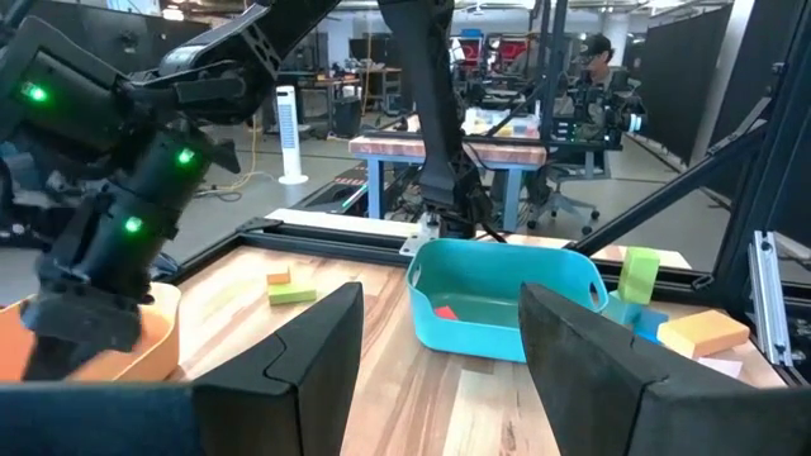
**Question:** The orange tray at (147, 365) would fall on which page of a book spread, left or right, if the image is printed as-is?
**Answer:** left

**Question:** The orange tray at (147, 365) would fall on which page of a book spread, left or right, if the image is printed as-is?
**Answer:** left

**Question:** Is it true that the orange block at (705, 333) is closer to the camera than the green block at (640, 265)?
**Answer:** yes

